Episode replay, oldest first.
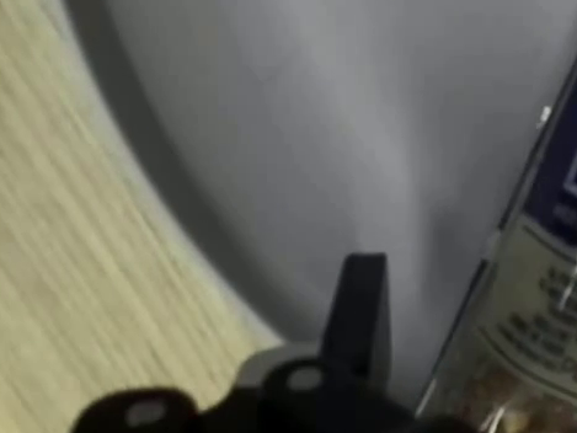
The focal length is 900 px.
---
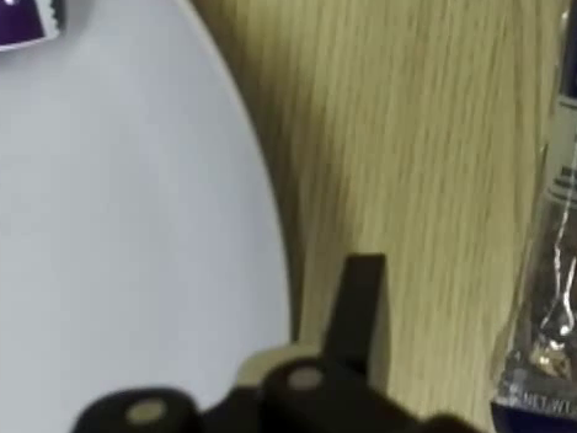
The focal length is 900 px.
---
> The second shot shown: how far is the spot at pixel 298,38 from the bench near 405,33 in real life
The segment joining the bench near 405,33 and the spot at pixel 298,38 has a length of 1.0 inches.
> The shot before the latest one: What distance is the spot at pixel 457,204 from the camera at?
The depth of the spot at pixel 457,204 is 6.7 inches.
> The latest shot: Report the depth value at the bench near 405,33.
Measured from the camera, the bench near 405,33 is 8.3 inches away.
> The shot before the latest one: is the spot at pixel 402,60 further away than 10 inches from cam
No.
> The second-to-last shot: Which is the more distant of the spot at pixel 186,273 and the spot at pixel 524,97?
Given the spot at pixel 186,273 and the spot at pixel 524,97, the farther one from the lens is the spot at pixel 186,273.
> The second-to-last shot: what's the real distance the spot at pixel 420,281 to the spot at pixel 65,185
The straight-line distance between the spot at pixel 420,281 and the spot at pixel 65,185 is 2.9 inches.
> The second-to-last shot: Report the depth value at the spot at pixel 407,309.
By my estimate, the spot at pixel 407,309 is 6.9 inches from the camera.
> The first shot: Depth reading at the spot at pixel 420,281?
In camera coordinates, the spot at pixel 420,281 has a depth of 6.9 inches.
